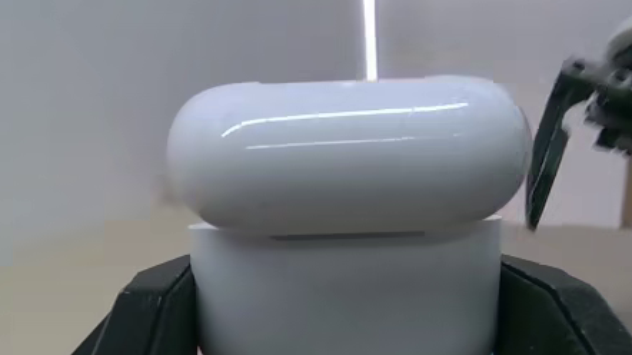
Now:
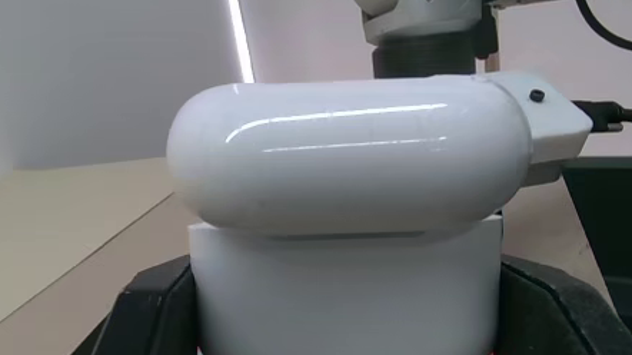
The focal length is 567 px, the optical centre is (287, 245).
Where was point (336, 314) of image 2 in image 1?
moved
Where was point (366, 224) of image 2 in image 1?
on the gripper
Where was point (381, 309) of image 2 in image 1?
moved
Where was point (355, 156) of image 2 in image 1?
moved
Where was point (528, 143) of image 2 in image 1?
on the gripper
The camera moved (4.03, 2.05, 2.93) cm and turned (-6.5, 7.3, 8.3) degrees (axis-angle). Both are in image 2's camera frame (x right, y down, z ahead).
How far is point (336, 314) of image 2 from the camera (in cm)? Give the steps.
Match in image 1: it moved, so can't triangulate
Estimated depth ≈ 8.6 cm
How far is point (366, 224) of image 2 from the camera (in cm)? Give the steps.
Match in image 1: it moves with the camera, so can't triangulate
Estimated depth ≈ 7.6 cm
